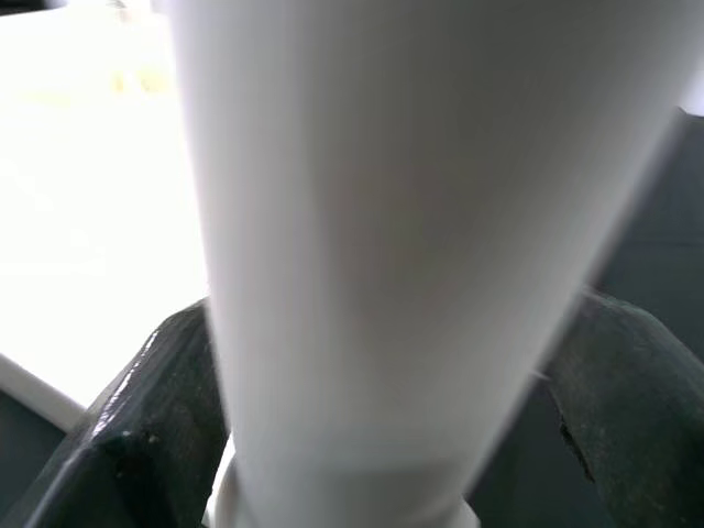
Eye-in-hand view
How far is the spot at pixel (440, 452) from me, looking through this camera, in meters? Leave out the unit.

0.063

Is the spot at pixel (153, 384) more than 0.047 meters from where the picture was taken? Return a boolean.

True

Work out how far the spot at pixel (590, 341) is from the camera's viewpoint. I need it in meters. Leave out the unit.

0.074

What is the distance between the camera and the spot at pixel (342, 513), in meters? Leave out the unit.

0.062

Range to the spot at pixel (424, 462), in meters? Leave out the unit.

0.062

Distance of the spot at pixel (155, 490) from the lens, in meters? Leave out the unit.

0.060

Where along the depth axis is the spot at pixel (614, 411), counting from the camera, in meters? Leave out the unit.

0.068

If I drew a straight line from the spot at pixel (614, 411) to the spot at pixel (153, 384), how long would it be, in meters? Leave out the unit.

0.069

